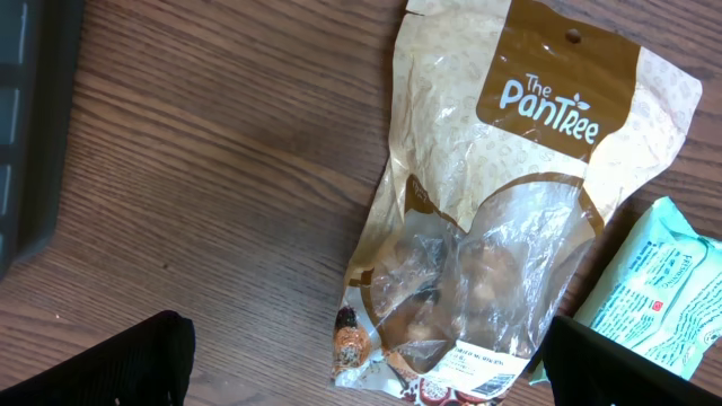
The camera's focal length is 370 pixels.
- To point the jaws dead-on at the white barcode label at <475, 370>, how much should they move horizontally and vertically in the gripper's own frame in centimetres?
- 5.9 cm right, then 8.7 cm down.
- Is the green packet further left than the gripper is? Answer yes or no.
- No.
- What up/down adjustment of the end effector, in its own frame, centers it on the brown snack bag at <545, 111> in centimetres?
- 3.8 cm up.
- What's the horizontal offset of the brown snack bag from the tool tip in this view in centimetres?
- 8.1 cm right.
